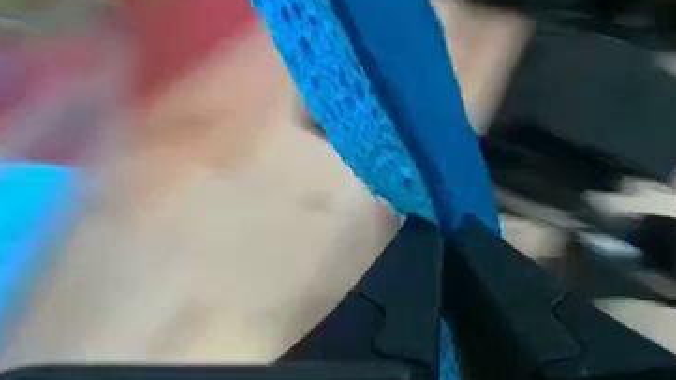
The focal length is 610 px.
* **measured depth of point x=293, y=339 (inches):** 10.2
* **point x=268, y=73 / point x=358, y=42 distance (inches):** 12.8
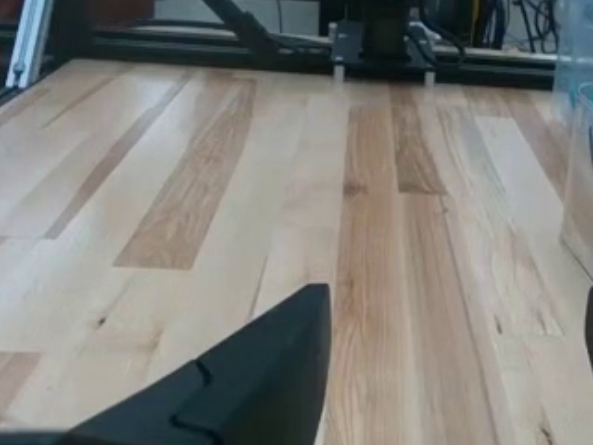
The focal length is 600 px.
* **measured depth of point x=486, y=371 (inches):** 11.1
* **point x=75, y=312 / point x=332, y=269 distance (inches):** 5.1
